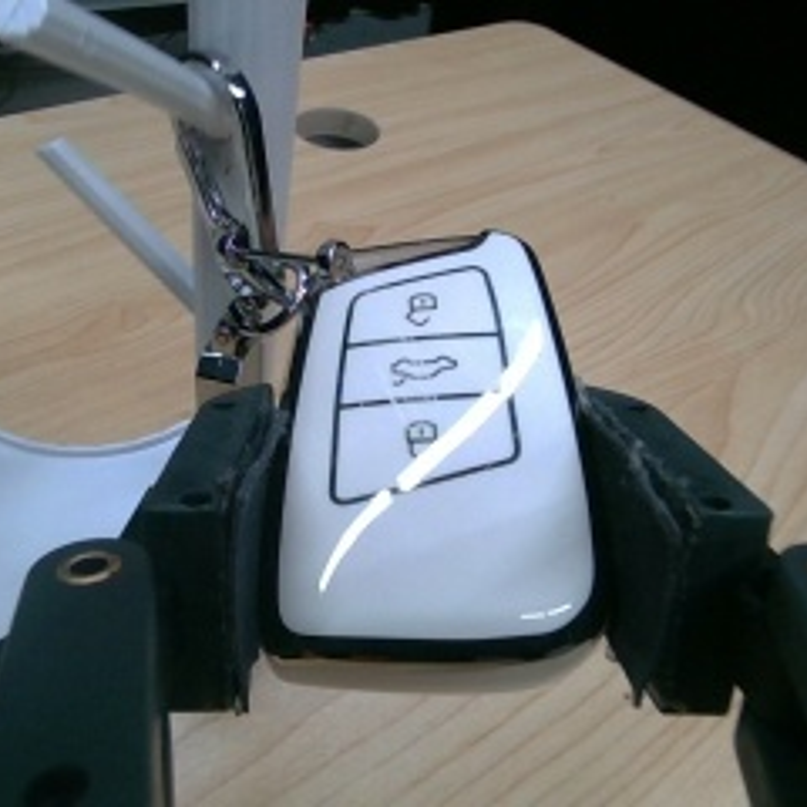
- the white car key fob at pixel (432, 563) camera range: 84 mm.
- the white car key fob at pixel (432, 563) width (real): 37 mm.
